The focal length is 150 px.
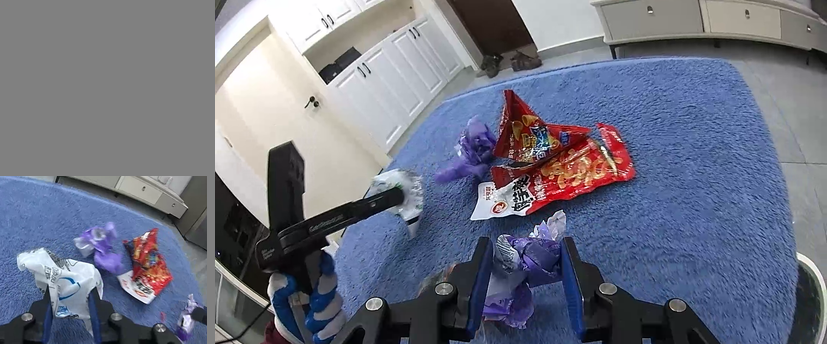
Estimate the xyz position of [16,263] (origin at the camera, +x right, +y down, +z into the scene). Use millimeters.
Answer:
(-108, 6, 163)

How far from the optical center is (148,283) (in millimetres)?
252

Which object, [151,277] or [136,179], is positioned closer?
[151,277]

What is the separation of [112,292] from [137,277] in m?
0.06

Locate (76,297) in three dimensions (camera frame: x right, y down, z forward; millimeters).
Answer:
(-19, 27, 104)

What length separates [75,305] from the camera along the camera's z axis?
10.6cm

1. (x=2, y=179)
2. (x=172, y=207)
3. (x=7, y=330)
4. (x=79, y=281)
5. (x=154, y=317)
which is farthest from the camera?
(x=172, y=207)

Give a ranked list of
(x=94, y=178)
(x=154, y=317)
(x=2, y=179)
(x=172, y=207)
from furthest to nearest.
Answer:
1. (x=172, y=207)
2. (x=94, y=178)
3. (x=2, y=179)
4. (x=154, y=317)

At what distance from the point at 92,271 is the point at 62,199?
0.793 ft

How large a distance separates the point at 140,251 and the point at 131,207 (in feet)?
5.13

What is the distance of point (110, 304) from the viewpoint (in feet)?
0.32

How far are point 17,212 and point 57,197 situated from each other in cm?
10.6

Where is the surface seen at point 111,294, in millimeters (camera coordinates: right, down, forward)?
(13, 49, 205)

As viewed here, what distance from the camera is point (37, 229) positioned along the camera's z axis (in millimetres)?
213

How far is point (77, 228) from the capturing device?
25.7cm

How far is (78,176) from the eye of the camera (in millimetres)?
1285

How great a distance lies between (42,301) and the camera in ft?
0.28

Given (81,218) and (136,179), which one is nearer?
(81,218)

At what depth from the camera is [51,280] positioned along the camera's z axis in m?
0.10

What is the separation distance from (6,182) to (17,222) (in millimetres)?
152

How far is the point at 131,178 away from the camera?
4.604 ft

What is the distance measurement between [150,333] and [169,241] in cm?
39.6

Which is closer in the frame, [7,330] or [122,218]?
[7,330]
